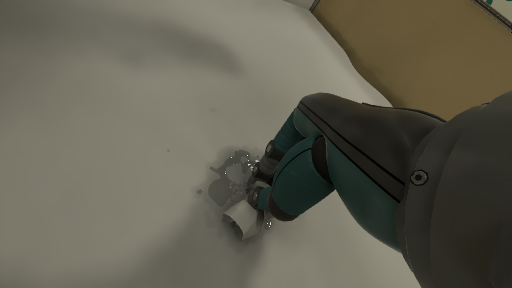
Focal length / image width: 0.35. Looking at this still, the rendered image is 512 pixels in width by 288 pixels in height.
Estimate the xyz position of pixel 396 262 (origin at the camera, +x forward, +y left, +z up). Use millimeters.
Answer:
(230, -168, -141)

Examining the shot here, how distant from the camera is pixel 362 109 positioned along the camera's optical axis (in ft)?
0.261

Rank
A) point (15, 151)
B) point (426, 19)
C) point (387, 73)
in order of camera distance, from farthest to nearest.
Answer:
point (387, 73) > point (426, 19) > point (15, 151)

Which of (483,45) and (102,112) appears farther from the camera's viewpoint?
(483,45)

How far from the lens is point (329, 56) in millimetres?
506

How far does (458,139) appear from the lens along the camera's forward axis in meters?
0.040

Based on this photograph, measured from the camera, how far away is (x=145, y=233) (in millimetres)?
132

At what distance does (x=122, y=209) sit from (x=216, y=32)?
11.20 inches

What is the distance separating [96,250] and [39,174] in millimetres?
61

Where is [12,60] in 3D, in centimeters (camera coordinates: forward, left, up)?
(14.9, 18.8, 6.4)

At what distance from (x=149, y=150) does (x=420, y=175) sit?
0.173 m

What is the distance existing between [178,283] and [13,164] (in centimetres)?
12.7

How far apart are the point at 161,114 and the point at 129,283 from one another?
0.435 feet

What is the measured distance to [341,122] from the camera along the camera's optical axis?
0.259 ft

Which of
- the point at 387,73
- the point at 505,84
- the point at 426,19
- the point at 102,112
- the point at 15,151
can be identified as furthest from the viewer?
the point at 387,73

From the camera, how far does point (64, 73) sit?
0.162m

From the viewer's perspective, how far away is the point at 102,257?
116 mm

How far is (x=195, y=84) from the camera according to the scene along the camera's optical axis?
22.6 centimetres

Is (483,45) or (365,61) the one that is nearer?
(483,45)

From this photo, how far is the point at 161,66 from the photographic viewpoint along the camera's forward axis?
21.6 cm

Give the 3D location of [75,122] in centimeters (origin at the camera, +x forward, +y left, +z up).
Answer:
(14.7, 13.8, 1.6)

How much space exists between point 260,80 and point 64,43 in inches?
8.56

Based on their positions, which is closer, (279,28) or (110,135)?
(110,135)
